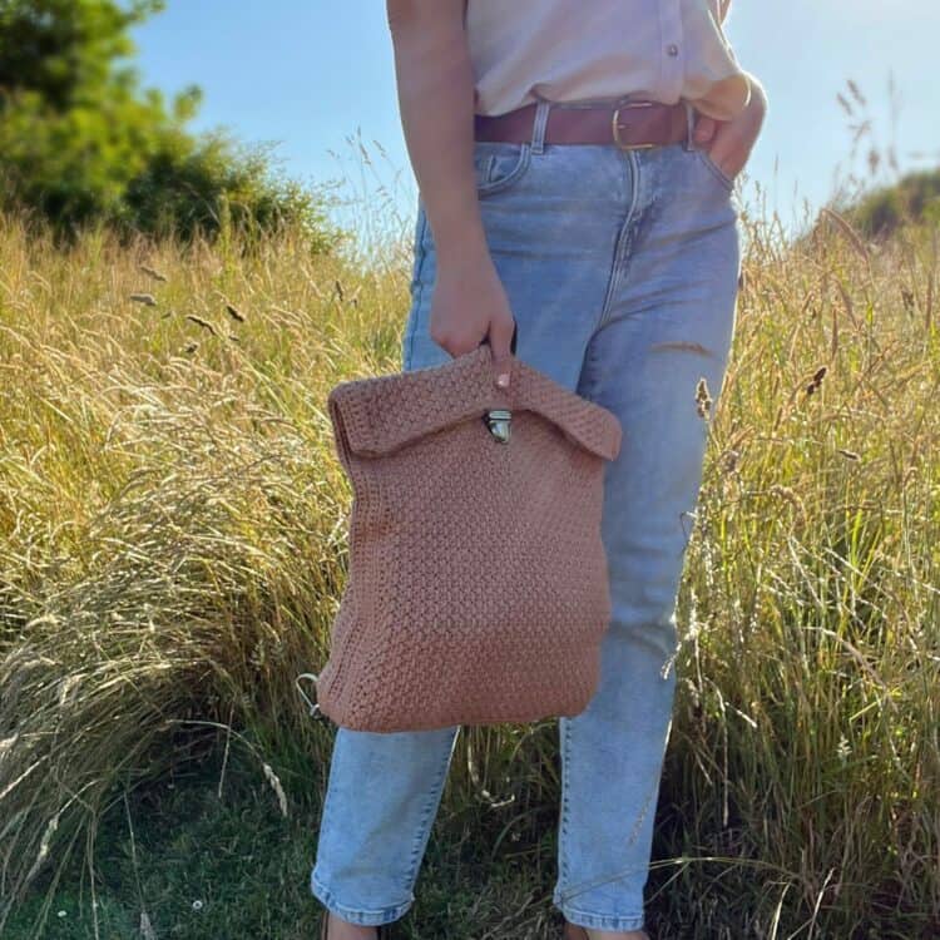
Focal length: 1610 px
How far from the camera would you say the brown leather belt seen at [592, 124] is?
A) 2.9 feet B) 4.1 feet C) 5.9 feet D) 8.4 feet
C)
Find the distance between the belt loop seen at [539, 124] and the camera.
A) 5.9 feet B) 2.9 feet
A)
Length of the belt loop seen at [539, 124]?
A) 0.4 feet B) 0.2 feet C) 0.1 feet
B)
